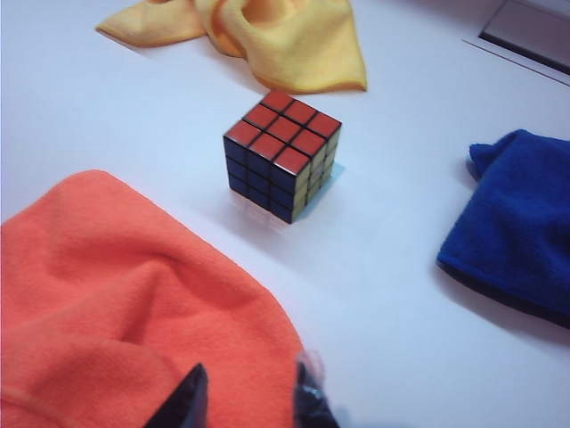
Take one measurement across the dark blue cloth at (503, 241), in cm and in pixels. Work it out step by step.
Physical span ≈ 12.2 cm
Edge pixels: (503, 137), (503, 302)
Span in pixels = 302 - 137 = 165 px
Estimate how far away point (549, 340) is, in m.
0.254
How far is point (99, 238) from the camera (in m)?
0.255
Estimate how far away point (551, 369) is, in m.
0.244
